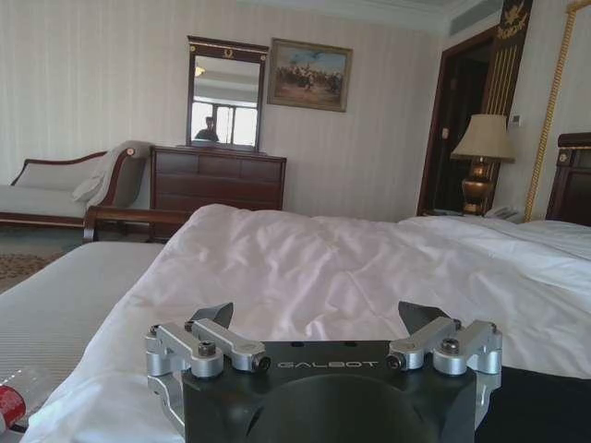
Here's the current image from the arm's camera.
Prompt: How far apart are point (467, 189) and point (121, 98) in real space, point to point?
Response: ~310 cm

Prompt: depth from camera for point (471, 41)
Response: ~322 cm

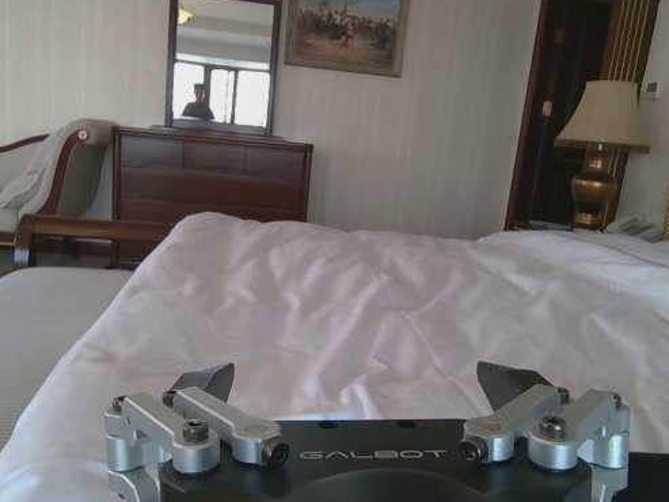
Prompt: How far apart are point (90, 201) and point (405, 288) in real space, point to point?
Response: ~276 cm

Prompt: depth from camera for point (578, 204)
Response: ~275 cm

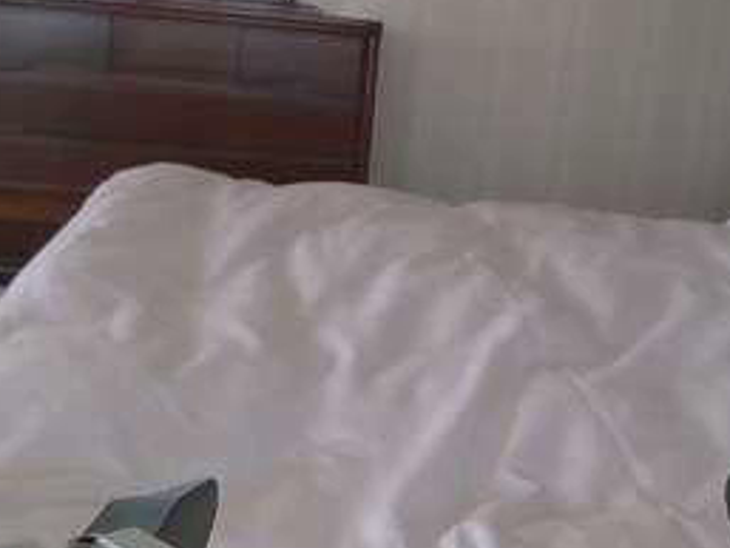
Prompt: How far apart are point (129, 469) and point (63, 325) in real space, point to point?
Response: ~26 cm

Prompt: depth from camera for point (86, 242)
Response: ~116 cm

